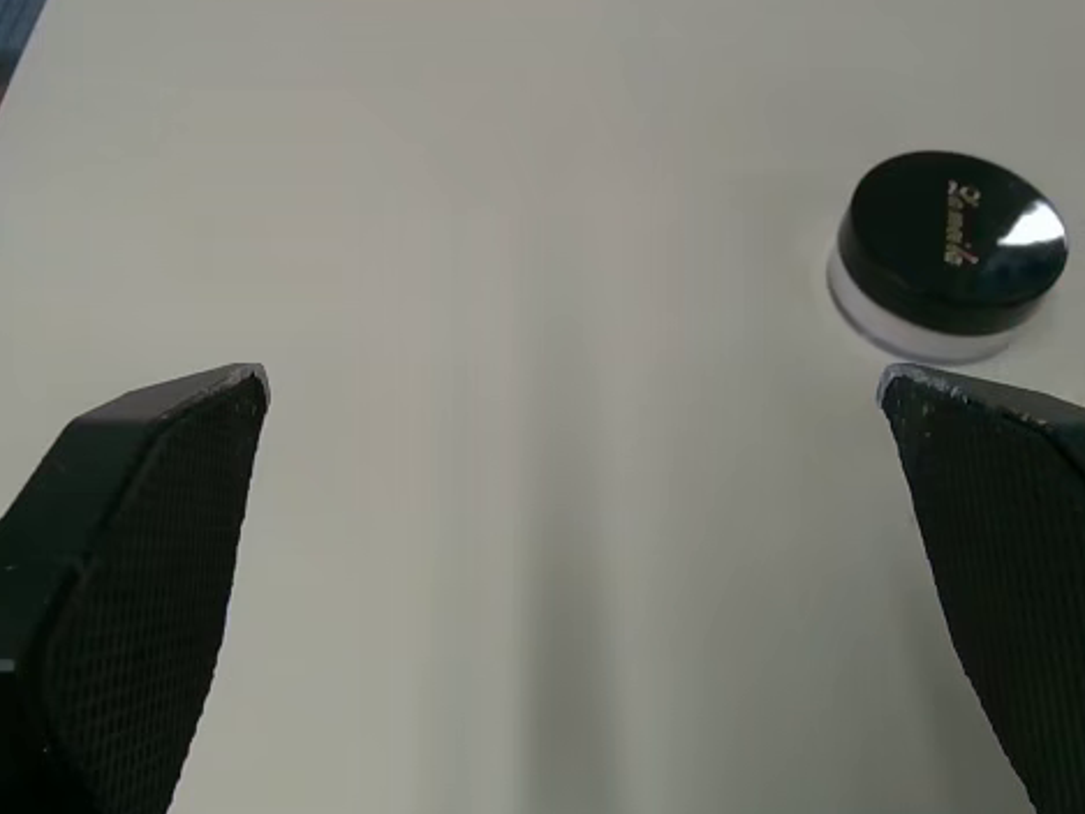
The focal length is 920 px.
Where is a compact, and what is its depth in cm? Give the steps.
Position in the image: (949, 250)
Edge pixels: (897, 353), (991, 165)
Apparent span = sqrt((991 - 897)^2 + (353 - 165)^2) = 210 px
Real span: about 5.6 cm
Distance = focal length * real span / apparent span = 920 * 5.6 / 210 = 24.5 cm
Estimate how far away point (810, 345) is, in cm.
23.7
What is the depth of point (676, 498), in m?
0.215
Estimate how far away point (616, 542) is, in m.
0.210
